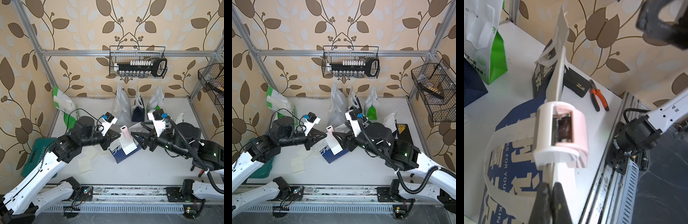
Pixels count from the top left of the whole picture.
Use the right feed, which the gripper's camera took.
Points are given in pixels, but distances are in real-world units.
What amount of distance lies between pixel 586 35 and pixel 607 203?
0.641m

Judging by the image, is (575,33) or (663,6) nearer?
(663,6)

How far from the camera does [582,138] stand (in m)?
0.102

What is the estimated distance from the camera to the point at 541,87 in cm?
45.5

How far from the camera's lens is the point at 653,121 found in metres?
0.459

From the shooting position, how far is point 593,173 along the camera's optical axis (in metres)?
0.461

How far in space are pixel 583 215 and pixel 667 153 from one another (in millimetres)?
431

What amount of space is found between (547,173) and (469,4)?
478 millimetres

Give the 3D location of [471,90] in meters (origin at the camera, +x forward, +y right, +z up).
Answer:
(0.372, -0.303, 0.059)

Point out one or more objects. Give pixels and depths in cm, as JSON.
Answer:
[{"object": "stapler", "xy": [559, 135], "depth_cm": 9.8}]

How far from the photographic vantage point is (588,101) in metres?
0.621

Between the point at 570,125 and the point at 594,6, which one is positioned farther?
the point at 594,6

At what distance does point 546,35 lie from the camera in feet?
2.517

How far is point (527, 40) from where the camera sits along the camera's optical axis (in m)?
0.680

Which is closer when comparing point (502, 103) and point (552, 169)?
point (552, 169)

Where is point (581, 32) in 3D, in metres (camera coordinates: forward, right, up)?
(0.697, 0.019, 0.358)

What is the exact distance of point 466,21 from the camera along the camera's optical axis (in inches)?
14.29

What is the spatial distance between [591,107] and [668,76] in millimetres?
349
